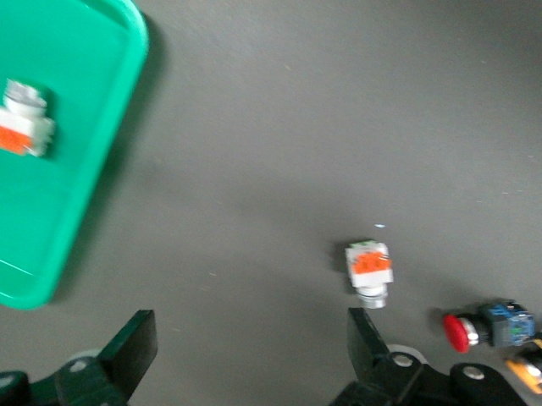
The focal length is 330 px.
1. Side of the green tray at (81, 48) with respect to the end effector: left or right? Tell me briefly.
For the green tray, it's left.
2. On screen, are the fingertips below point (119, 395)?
No.
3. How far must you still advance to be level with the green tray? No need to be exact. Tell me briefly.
Roughly 6 in.
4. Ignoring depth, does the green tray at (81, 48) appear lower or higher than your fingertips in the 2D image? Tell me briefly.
In the 2D image, the green tray at (81, 48) appears higher than the fingertips.
